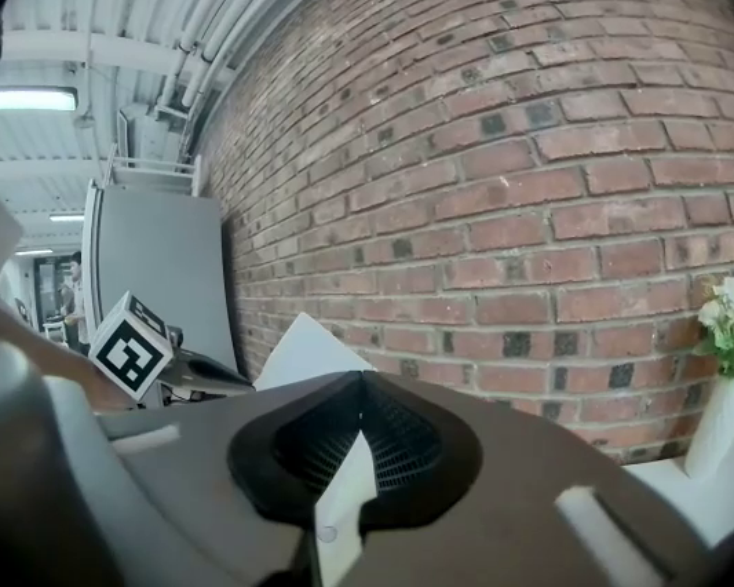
(1) Could you estimate how far the surface at x=291, y=90 is from the camera?
Solution: 50.0 cm
(2) Could you estimate how far the surface at x=401, y=204 is from the camera?
Solution: 35.7 cm
(3) Could you estimate how far the surface at x=529, y=269 is from the camera?
Solution: 25.7 cm
